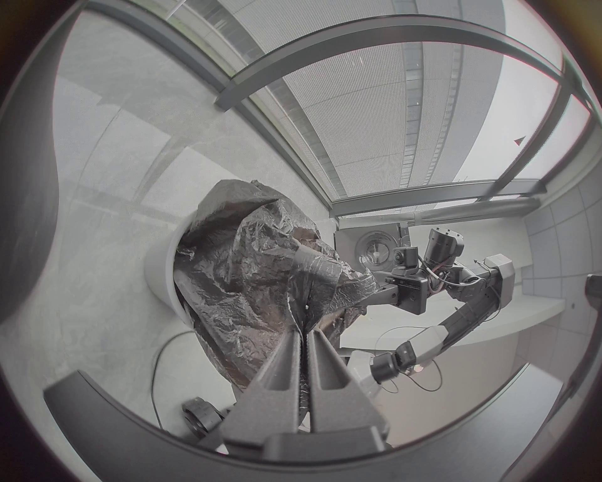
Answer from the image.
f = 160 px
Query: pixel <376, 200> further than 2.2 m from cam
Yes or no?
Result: no
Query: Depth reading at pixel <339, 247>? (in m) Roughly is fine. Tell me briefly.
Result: Looking through the camera, pixel <339, 247> is about 1.8 m away.
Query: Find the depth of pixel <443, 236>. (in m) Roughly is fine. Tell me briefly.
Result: In camera coordinates, pixel <443, 236> has a depth of 0.2 m.
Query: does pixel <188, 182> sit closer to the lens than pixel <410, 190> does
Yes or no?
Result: yes
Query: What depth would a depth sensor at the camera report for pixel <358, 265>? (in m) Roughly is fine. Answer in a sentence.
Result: The distance from the camera to pixel <358, 265> comes out to 1.6 m.
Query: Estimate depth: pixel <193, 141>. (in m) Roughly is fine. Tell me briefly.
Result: The z-distance from the camera to pixel <193, 141> is 0.4 m.
